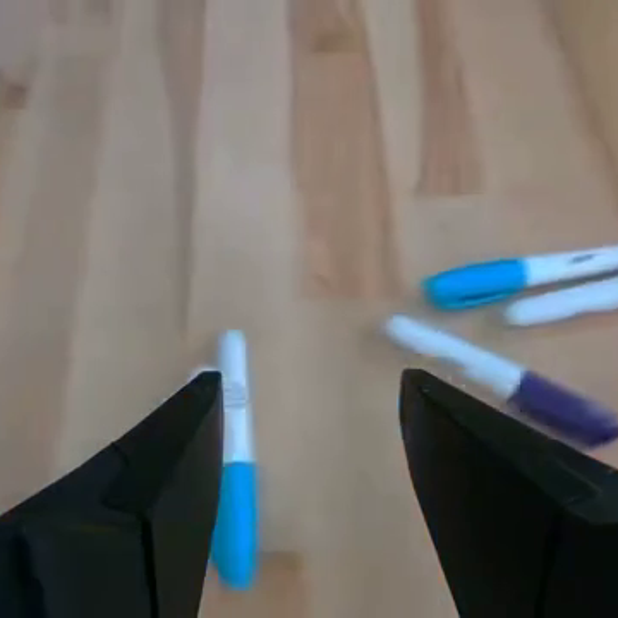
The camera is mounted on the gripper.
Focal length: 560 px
left or right of the gripper, the purple-capped marker at pixel (538, 397)?
right
In the image from the wrist camera, what shift lines the gripper up on the light-blue-capped marker at pixel (236, 517)? I need it in mm. Just the number. Use signs: + is right and down.
(-21, +72)
With 78 mm more along my pointing direction, would I still be short of the blue-capped marker at pixel (469, 285)? Answer yes or no.
Yes
What is the forward (approach-axis) distance from the jaw tips to the light-blue-capped marker at pixel (236, 517)? I need it in mm. Just the number.
50
Looking down the gripper's axis, how far ahead of the tips is the purple-capped marker at pixel (538, 397)? I need it in mm. Just the number.
74
Which side of the fingers is the blue-capped marker at pixel (469, 285) on, and how far over? I need it in mm. Just the number. Use signs: + is right.
+66
